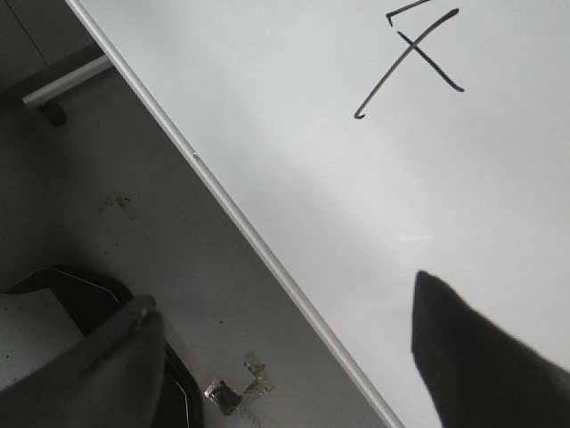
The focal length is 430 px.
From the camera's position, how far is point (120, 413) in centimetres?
8.9

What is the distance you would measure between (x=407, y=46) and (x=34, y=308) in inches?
28.81

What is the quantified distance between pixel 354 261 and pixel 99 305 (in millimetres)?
703

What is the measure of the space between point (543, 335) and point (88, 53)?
106.3 cm

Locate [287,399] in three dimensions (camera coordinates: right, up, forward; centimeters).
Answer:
(-0.2, -42.8, 96.6)

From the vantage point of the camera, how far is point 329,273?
0.38 metres

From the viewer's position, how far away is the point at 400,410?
37.5 centimetres

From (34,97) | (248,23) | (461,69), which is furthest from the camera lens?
(34,97)

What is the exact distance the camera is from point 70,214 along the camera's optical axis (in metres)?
1.03

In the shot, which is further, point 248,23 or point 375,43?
point 248,23

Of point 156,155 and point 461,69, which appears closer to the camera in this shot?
point 461,69

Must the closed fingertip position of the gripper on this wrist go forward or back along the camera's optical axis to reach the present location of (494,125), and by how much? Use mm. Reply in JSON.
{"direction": "forward", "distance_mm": 144}

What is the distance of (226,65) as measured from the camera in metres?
0.38

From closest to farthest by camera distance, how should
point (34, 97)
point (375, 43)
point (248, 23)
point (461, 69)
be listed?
point (461, 69) → point (375, 43) → point (248, 23) → point (34, 97)

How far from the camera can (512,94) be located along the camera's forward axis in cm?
25.0

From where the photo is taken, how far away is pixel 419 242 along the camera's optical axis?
0.32 metres

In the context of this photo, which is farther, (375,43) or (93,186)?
(93,186)

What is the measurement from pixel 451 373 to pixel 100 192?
108.1 cm

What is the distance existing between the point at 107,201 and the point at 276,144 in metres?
0.81

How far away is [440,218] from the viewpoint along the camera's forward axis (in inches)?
11.81

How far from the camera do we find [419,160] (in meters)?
0.30

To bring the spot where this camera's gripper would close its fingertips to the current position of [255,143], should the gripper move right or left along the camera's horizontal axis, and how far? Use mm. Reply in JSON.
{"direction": "left", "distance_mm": 30}

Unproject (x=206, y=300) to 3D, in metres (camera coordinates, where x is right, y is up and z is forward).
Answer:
(-0.189, -0.222, 1.007)

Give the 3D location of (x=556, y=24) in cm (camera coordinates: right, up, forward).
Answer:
(13.9, 9.3, 22.7)

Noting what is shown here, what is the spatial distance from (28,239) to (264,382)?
62.7cm

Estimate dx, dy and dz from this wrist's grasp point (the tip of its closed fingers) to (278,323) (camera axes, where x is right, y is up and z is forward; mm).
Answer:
(-23, -242, 889)

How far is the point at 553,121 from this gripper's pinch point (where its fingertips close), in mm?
205
